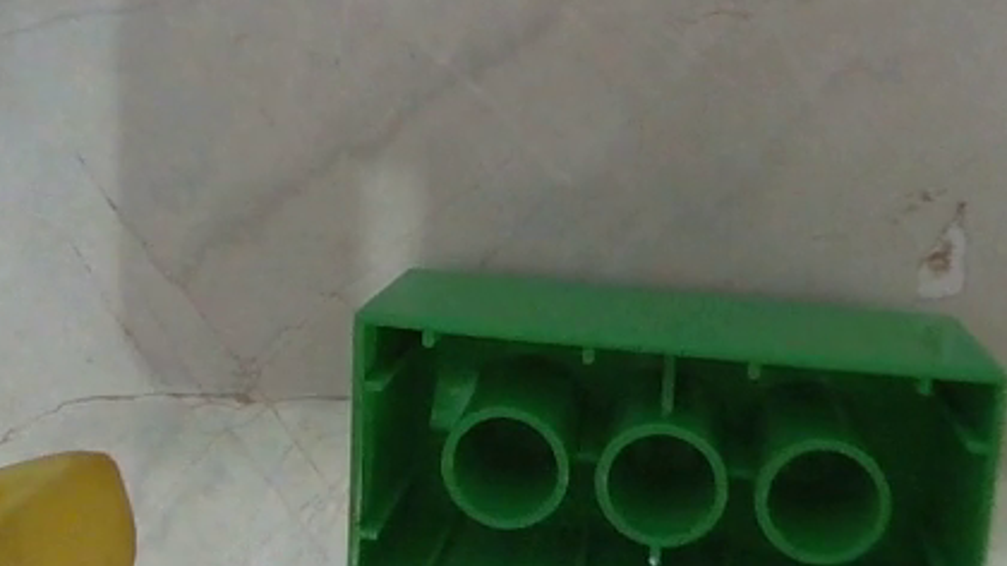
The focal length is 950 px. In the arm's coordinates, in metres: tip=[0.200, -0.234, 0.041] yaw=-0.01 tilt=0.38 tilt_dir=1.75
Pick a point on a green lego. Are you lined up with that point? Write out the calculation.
Green lego: at (667, 471)
Where the gripper would land: (591, 491)
Offset right in the picture ≈ 0.008 m
Offset up in the picture ≈ -0.001 m
Picture right, in the arm's axes = (cos(yaw), sin(yaw)) = (cos(-0.01), sin(-0.01)) = (1.000, -0.010)
Picture up, in the arm's axes = (-sin(yaw), cos(yaw)) = (0.010, 1.000)
Move = offset right × picture right + offset up × picture up = 0.008 × (1.000, -0.010) + (-0.001) × (0.010, 1.000) = (0.008, -0.001) m
New position = tip + move = (0.200, -0.234) + (0.008, -0.001) = (0.208, -0.235) m
Distance to move = √(0.008² + (-0.001)²) = 0.008 m
Lined up (within 0.02 m)? 0.008 < 0.02, so yes
